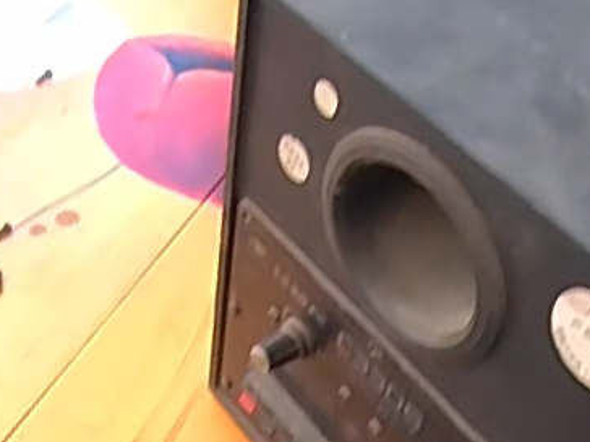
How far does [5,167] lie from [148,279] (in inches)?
4.54

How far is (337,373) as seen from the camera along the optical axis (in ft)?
1.027

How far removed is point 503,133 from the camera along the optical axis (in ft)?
0.723

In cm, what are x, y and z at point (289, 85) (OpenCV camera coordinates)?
(-0.2, -4.0, 26.9)

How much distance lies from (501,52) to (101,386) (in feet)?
0.846

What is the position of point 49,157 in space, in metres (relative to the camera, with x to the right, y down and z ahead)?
(-0.140, -0.036, 0.515)

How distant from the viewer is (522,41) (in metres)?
0.249

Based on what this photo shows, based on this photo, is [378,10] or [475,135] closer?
[475,135]

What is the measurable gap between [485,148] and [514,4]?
0.216 ft

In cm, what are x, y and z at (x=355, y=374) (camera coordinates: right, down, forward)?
(2.1, 5.2, 30.5)

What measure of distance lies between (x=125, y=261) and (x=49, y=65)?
17.0 cm

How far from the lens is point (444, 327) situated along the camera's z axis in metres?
0.259

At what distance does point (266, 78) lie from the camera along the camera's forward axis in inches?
10.94

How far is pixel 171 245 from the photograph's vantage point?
0.476 meters

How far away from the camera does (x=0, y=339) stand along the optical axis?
1.404 ft

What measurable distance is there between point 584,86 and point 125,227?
30.0cm

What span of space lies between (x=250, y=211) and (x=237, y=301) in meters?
0.053

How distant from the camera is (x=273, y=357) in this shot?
0.312 metres

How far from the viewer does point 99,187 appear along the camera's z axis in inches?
19.85
